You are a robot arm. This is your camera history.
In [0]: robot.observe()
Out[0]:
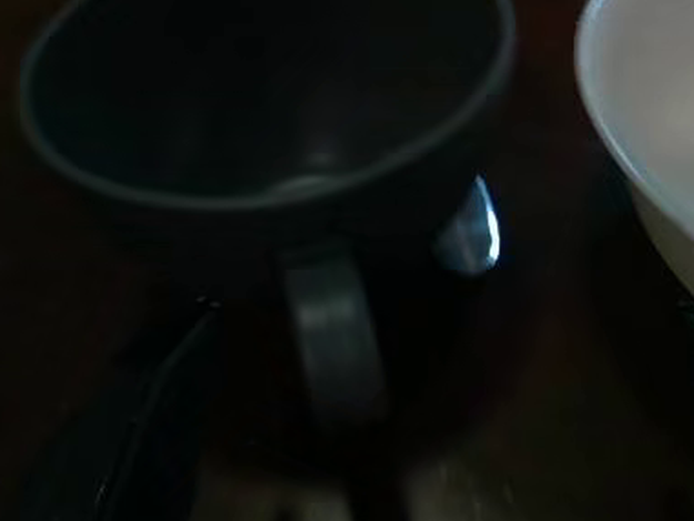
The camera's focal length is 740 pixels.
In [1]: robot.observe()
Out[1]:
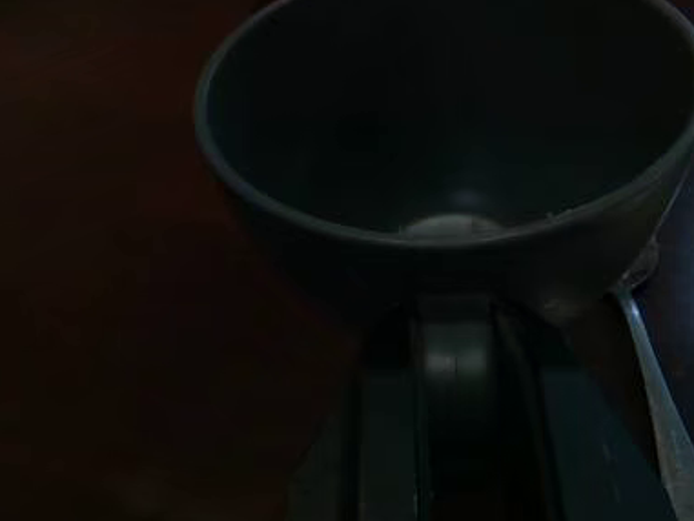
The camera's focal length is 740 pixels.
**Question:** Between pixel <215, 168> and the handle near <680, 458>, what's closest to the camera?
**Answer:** pixel <215, 168>

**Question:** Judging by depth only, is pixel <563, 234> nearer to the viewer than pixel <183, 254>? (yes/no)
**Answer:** yes

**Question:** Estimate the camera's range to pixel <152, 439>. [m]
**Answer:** 0.222 m

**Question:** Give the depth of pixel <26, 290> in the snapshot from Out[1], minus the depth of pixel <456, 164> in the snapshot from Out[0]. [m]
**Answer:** 0.167 m

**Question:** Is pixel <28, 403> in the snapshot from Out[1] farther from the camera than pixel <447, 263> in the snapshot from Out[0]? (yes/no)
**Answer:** yes

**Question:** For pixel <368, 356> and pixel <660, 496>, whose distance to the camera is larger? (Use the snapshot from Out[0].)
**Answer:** pixel <660, 496>

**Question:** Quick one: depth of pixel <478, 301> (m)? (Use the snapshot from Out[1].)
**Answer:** 0.103 m

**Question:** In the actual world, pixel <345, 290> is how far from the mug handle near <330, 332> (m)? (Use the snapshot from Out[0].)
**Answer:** 0.007 m

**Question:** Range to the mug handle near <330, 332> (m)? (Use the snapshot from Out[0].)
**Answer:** 0.100 m

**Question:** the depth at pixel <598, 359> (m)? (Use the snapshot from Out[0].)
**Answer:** 0.151 m

